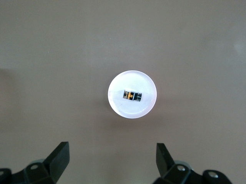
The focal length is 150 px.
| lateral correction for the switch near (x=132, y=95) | 1.9 inches right |
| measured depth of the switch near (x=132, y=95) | 21.7 inches |
